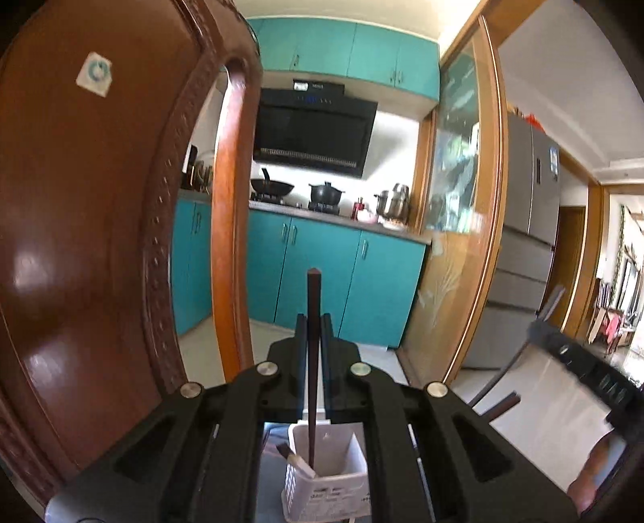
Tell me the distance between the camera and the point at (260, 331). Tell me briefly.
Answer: I'd estimate 1.5 m.
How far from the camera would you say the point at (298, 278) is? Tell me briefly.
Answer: It's 1.5 m away.
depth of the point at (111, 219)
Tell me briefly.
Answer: It's about 0.1 m away.
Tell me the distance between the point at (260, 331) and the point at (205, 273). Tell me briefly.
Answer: 0.5 m or so.
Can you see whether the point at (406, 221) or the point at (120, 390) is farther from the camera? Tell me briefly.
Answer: The point at (406, 221) is deeper.
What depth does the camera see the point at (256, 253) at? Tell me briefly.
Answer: 1.5 m, roughly.
